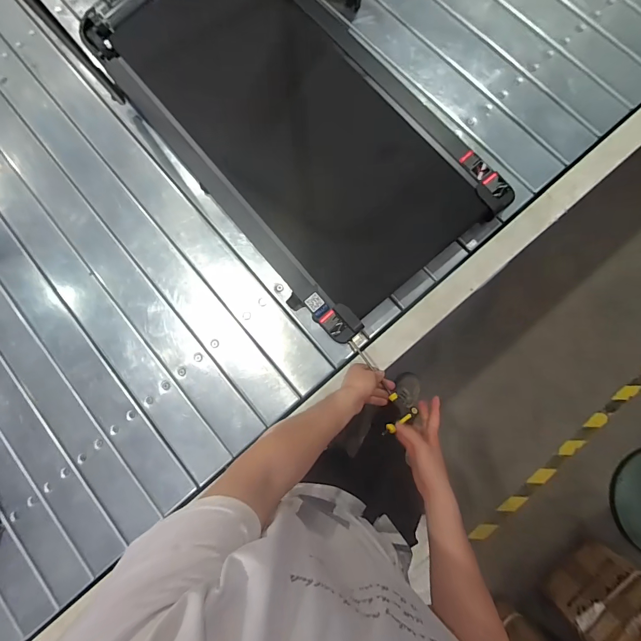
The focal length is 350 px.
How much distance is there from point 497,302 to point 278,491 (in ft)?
4.50

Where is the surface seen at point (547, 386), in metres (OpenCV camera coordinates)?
(0.975, 0.283, 1.509)

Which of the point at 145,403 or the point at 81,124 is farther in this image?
the point at 81,124

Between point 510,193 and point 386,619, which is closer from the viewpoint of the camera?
point 386,619

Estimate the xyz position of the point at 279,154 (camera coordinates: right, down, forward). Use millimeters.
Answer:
(-104, -417, 887)

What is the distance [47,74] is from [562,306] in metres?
1.96

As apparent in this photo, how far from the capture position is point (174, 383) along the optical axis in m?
0.84

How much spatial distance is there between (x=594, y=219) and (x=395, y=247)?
1089mm

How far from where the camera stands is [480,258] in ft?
2.60

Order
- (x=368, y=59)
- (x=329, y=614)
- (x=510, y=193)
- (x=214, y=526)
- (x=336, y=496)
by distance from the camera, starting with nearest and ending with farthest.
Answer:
1. (x=329, y=614)
2. (x=214, y=526)
3. (x=336, y=496)
4. (x=510, y=193)
5. (x=368, y=59)

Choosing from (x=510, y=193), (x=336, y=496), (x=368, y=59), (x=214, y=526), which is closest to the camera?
(x=214, y=526)

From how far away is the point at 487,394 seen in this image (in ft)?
5.06

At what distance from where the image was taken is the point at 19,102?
3.252ft

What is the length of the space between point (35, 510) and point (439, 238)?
114.0cm

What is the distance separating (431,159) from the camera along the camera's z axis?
786mm

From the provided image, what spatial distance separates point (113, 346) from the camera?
864 mm

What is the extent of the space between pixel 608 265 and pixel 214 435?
163.4 cm

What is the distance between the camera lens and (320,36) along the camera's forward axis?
78.4 cm

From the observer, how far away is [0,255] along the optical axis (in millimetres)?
946

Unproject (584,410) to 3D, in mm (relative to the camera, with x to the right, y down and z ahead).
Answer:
(1094, 375, 1458)

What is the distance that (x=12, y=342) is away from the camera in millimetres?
919

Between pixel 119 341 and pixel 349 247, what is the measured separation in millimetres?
608

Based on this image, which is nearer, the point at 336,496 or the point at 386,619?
the point at 386,619
